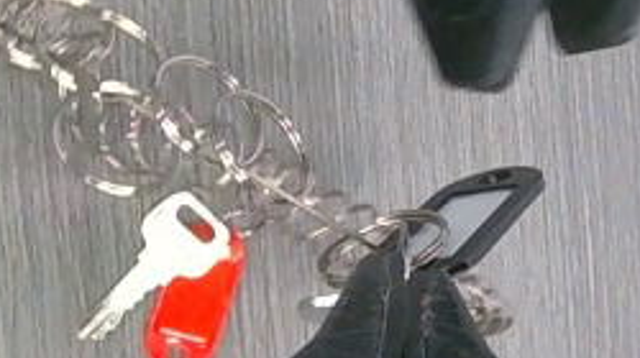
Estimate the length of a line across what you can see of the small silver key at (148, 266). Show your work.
Actual span ≈ 4.4 cm
Edge pixels: (94, 312), (210, 215)
Apparent span = √((210 - 94)² + (312 - 215)²) = 151 px
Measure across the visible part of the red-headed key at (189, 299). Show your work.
Actual span ≈ 2.2 cm
Edge pixels: (162, 289), (229, 314)
Apparent span = √((229 - 162)² + (314 - 289)²) = 72 px
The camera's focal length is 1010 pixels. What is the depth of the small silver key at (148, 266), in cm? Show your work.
Depth = focal length · actual span / apparent span = 1010 · 4.4 / 151 = 29.4 cm
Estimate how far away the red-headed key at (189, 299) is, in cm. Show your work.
Depth = focal length · actual span / apparent span = 1010 · 2.2 / 72 = 30.9 cm
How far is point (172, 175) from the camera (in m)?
0.30
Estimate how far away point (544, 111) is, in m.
0.37
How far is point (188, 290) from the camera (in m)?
0.30
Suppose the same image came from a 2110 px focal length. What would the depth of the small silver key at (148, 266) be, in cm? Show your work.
Depth = focal length · actual span / apparent span = 2110 · 4.4 / 151 = 61.5 cm
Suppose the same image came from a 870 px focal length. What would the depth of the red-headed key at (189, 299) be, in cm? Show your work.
Depth = focal length · actual span / apparent span = 870 · 2.2 / 72 = 26.6 cm
